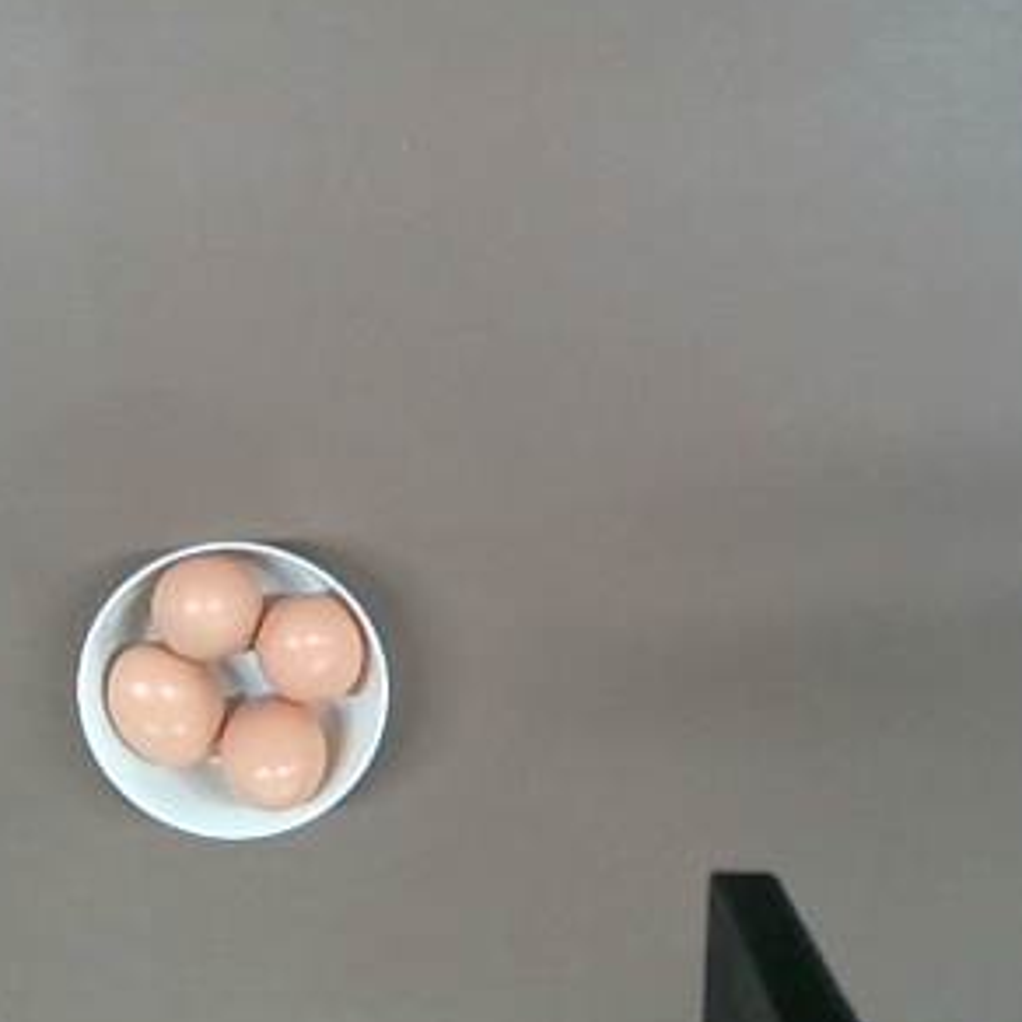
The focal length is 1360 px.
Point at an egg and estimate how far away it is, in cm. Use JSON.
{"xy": [274, 736], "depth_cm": 51.6}
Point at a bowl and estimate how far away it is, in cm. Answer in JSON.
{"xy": [197, 803], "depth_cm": 53.3}
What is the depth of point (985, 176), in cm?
54.4
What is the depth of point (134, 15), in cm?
52.5
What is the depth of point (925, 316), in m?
0.552
